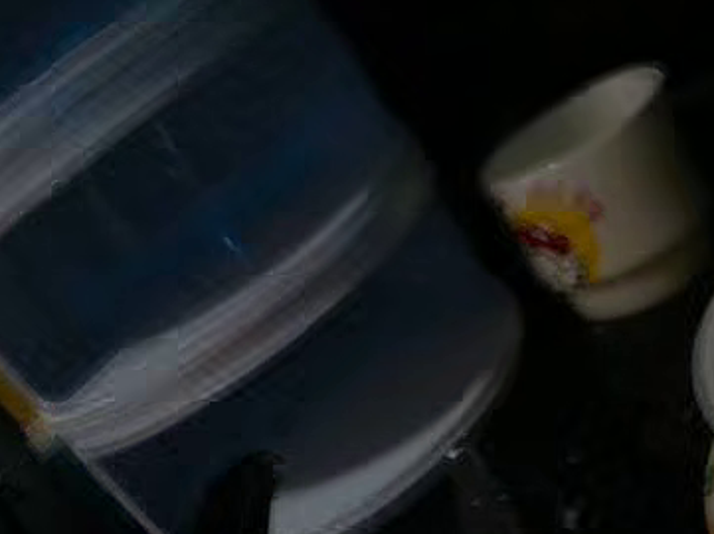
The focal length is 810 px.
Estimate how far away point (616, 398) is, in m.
0.33
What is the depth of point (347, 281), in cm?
33.3
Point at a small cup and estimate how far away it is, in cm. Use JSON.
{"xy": [600, 192], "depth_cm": 33.5}
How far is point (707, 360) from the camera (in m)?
0.22
